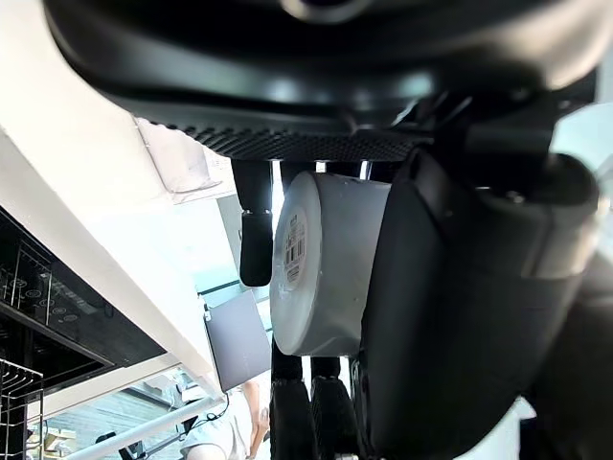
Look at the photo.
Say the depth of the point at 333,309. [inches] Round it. Approximately 3 in
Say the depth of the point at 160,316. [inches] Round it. Approximately 18 in
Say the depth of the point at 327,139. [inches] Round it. Approximately 3 in
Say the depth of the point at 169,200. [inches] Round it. Approximately 36 in
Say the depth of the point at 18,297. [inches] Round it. Approximately 13 in
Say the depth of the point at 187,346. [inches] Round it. Approximately 22 in
